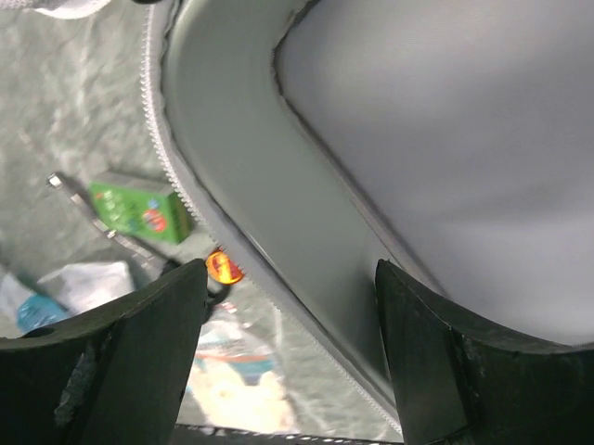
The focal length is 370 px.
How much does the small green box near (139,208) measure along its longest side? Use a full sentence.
Tip to tip, the small green box near (139,208) measures about 0.062 m.
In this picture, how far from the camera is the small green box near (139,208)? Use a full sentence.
In this image, the depth of the small green box near (139,208) is roughly 0.212 m.
